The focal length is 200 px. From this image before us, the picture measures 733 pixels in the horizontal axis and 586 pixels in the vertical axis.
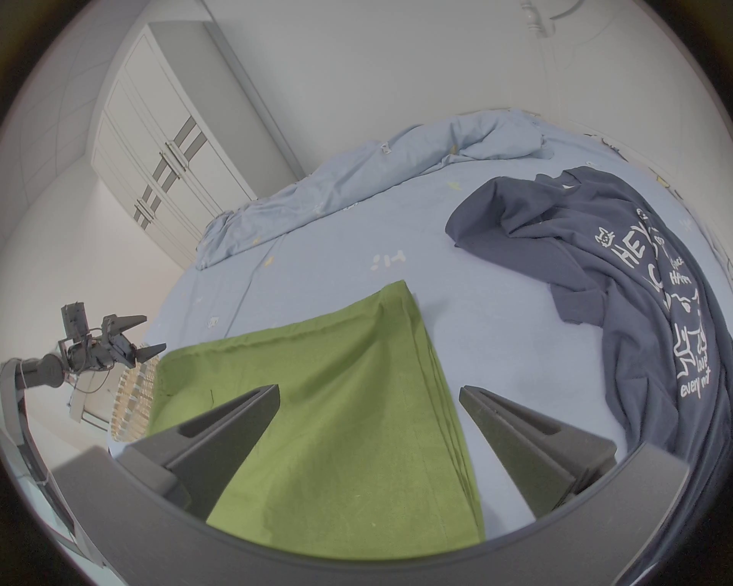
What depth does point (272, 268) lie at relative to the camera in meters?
0.406

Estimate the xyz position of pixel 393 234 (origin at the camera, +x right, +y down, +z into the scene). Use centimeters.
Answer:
(4.6, -9.5, 31.2)

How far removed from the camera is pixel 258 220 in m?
0.579

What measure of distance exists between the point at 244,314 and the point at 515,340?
41.5 cm

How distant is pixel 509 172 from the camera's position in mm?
312

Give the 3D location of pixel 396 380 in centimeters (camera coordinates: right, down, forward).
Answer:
(2.8, 7.7, 16.4)

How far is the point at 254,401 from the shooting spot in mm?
69

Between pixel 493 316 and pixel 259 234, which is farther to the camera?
pixel 259 234

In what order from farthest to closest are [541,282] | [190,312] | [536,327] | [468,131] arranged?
[190,312] → [468,131] → [541,282] → [536,327]

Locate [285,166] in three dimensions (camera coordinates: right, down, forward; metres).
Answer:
(-0.596, -0.940, 1.250)

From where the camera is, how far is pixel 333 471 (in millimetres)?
125

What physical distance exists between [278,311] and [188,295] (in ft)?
2.029

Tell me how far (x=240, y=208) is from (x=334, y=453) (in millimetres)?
1145

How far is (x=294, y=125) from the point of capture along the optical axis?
3.506 feet

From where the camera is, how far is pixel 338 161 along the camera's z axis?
59.3cm

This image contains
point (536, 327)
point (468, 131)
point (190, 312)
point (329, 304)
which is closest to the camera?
point (536, 327)

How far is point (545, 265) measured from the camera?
0.163 meters

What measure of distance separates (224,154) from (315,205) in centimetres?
88.9

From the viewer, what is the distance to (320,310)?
0.266 metres

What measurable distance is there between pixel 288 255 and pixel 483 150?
0.531 meters

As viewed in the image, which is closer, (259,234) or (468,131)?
(468,131)

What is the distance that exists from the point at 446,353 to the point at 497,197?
183mm
